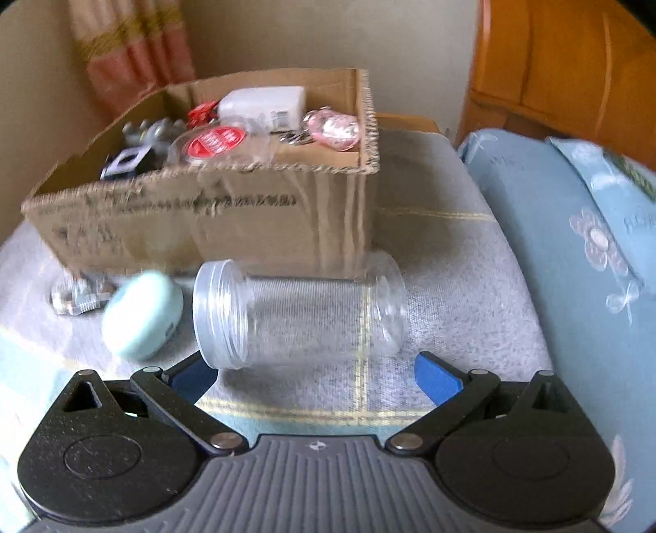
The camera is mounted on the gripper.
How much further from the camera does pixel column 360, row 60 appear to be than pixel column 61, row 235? approx. 0.50m
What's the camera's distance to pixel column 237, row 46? approx. 0.66m
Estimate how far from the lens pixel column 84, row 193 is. approx. 0.14m
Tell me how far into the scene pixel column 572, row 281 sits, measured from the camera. approx. 0.31m
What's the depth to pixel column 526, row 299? approx. 0.17m
